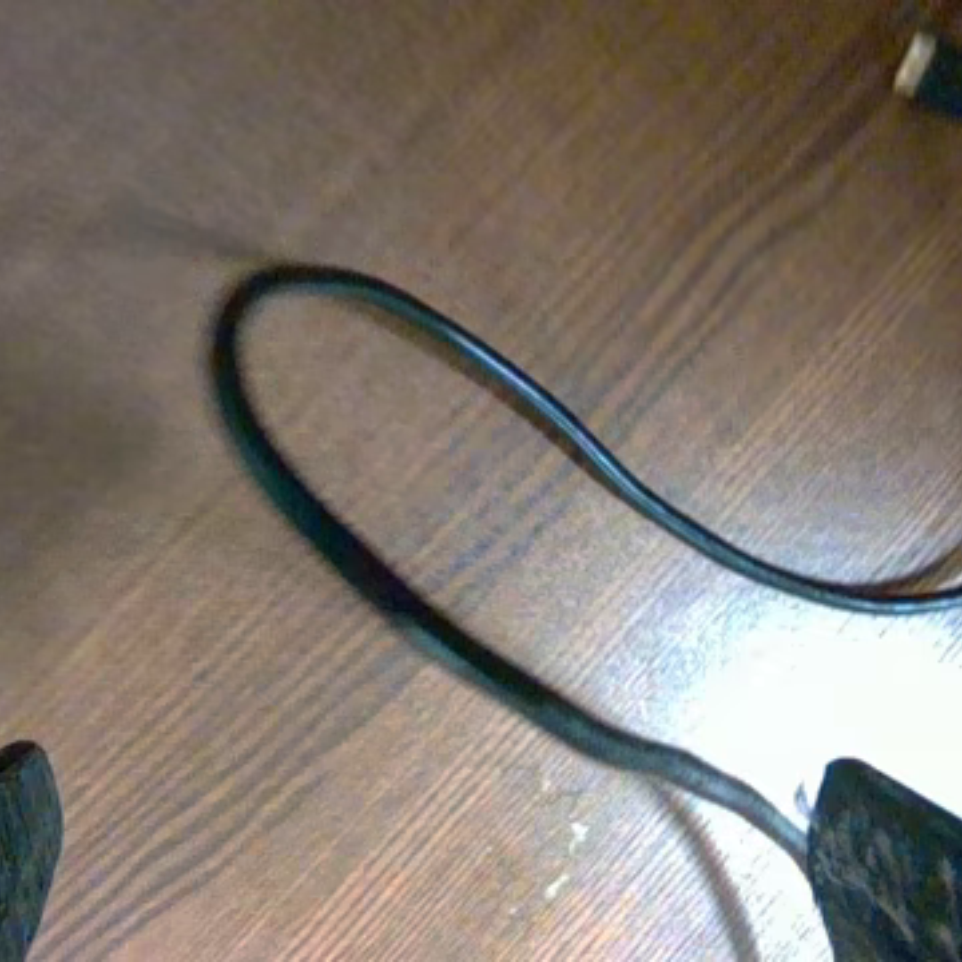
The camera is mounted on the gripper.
Question: from the fingertips, is the small plug at (x=949, y=78) under 40 cm away
Write 1 for yes and 0 for no.
Answer: 1

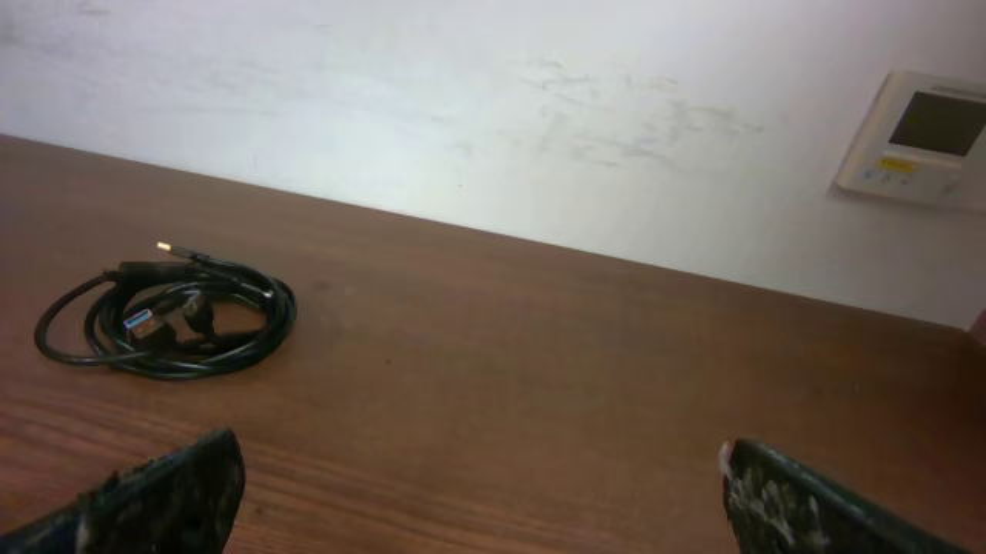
Question: from the fingertips, is the plug at (x=151, y=331) under 20 cm away
Write 1 for yes and 0 for no.
Answer: 0

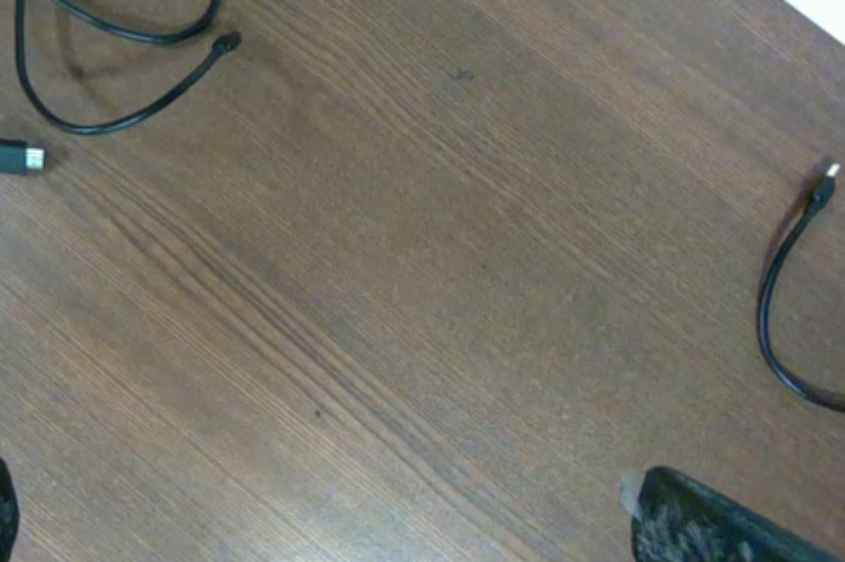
Question: from the fingertips, is the small plug at (x=4, y=155) under 66 cm away
Write 1 for yes and 0 for no.
Answer: 1

